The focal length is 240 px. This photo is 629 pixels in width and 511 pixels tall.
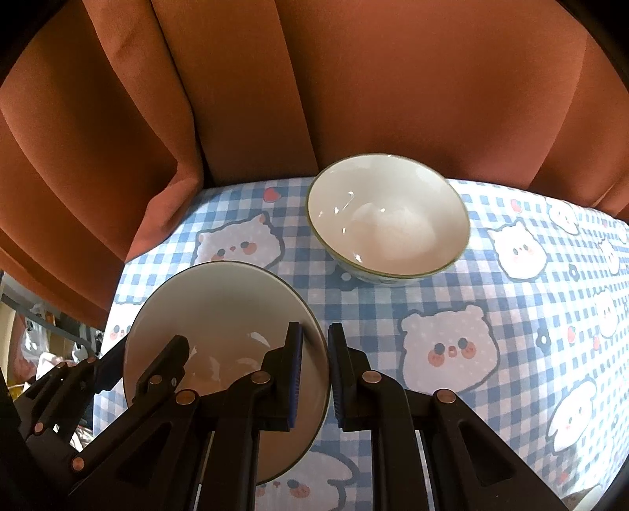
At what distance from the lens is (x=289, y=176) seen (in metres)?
0.28

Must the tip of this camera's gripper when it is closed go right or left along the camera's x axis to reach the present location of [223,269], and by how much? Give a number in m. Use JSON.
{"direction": "left", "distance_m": 0.054}

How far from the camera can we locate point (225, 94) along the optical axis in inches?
6.37

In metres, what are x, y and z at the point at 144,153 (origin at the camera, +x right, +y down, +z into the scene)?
(-0.251, -0.173, 0.265)

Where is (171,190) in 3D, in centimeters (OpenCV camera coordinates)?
(-15.2, -8.5, 21.9)

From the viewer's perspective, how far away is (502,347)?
165 millimetres

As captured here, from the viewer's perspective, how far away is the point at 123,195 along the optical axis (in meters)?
0.26

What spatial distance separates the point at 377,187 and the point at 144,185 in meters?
0.34

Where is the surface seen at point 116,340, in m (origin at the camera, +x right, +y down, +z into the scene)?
(-0.221, 0.079, 0.199)

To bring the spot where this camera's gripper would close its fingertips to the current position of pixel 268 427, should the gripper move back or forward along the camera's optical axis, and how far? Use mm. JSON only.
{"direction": "back", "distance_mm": 67}

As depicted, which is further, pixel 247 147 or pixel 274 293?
pixel 247 147

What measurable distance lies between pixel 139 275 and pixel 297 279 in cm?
19.6

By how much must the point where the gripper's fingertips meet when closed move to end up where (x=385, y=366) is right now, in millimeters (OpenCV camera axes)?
(56, 40, 45)

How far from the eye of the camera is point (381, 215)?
20.8 centimetres

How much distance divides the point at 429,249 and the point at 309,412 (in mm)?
159

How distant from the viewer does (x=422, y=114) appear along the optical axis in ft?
0.63

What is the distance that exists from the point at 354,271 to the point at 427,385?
113 millimetres

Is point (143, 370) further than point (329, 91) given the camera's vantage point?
No

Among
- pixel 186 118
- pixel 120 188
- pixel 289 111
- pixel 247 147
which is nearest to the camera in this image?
pixel 186 118

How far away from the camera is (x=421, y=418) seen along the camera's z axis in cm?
6.1

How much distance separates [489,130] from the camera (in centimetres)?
19.0

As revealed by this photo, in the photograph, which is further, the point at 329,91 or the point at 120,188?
the point at 120,188

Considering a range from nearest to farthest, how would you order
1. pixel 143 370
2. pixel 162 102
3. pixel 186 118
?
pixel 143 370 → pixel 162 102 → pixel 186 118

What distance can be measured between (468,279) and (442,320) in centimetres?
5.5

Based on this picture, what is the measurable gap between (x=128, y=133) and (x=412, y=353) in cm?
42.4

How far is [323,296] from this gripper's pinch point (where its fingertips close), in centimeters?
8.1

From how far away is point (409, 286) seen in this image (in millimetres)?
207
